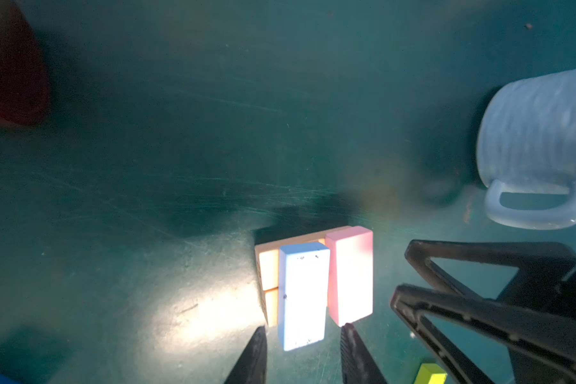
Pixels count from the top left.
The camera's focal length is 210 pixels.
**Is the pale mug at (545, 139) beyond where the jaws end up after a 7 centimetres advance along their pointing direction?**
yes

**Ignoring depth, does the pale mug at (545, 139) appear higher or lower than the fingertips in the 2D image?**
higher

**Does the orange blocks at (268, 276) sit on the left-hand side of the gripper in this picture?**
yes

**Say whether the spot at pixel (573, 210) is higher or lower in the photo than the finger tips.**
higher

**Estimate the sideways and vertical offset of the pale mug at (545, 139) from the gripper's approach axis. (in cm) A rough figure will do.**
right: 19 centimetres, up: 6 centimetres

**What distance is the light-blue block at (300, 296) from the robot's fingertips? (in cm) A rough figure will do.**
~4 centimetres

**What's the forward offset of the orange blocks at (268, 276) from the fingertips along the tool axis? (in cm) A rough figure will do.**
~4 centimetres

